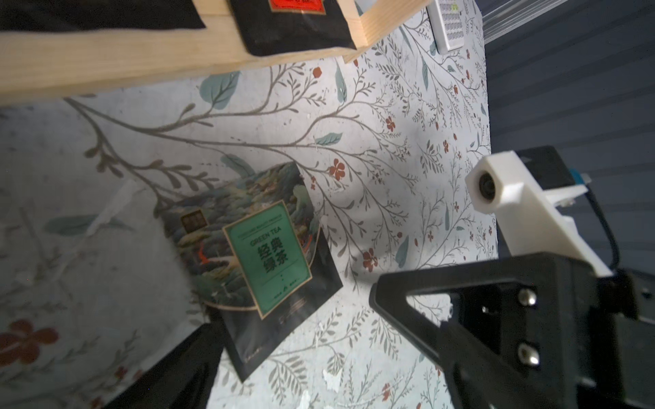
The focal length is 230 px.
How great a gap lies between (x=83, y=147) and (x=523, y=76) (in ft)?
2.20

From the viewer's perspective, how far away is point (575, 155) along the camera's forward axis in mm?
409

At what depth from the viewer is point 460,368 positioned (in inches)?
3.14

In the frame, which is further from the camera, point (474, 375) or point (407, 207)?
point (407, 207)

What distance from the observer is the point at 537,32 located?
0.46 m

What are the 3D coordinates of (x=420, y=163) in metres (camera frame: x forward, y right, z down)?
(0.261, 0.106, -0.043)

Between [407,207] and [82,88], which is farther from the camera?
[407,207]

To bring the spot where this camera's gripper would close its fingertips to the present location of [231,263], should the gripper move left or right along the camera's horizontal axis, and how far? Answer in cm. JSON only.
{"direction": "left", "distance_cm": 5.0}

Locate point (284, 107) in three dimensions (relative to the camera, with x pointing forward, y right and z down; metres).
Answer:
(0.149, -0.028, -0.059)

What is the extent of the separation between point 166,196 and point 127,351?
0.198 feet

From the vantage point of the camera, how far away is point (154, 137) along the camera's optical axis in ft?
0.34

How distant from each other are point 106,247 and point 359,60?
21.2 cm

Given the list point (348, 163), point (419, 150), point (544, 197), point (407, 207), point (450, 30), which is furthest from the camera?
point (450, 30)

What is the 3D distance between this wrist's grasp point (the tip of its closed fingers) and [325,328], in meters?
0.07

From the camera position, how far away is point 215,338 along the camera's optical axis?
0.09 metres

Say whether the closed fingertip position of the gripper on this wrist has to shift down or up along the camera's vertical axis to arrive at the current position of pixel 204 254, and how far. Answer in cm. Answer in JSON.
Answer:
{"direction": "up", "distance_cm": 2.8}

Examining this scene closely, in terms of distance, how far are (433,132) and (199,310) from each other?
0.30m

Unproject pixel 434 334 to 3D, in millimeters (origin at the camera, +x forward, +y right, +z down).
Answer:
(106, 50, 56)

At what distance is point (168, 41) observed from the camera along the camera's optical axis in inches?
3.46

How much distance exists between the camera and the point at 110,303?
3.53 inches

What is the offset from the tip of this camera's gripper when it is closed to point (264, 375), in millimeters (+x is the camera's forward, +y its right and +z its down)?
(32, -35, 39)

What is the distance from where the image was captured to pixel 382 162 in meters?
0.21

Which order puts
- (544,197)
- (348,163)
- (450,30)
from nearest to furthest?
(544,197), (348,163), (450,30)

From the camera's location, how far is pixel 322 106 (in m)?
0.17

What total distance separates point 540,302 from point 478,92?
0.45 meters

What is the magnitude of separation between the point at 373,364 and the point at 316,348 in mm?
64

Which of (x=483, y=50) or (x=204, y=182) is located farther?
(x=483, y=50)
